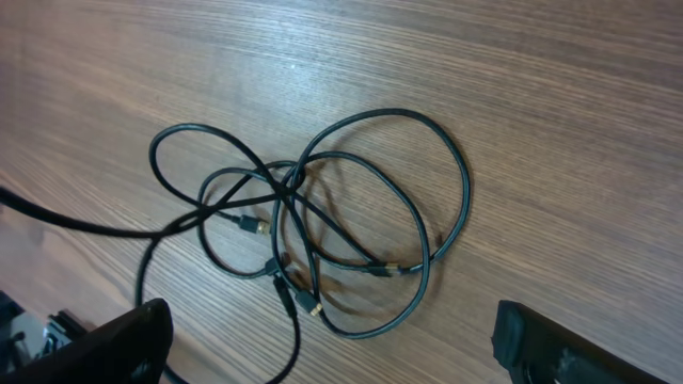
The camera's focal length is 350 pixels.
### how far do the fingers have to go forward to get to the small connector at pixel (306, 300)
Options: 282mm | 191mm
191mm

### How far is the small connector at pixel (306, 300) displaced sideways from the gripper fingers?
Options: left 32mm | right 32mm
left 32mm

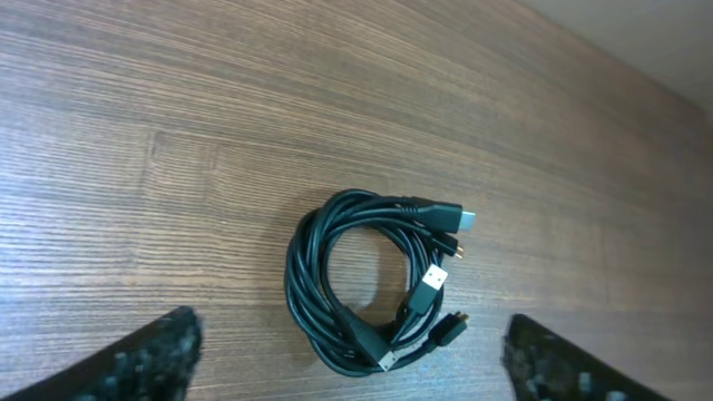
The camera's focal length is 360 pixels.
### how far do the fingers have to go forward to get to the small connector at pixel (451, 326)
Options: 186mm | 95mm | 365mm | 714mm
95mm

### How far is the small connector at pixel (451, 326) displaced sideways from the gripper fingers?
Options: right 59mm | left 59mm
right 59mm

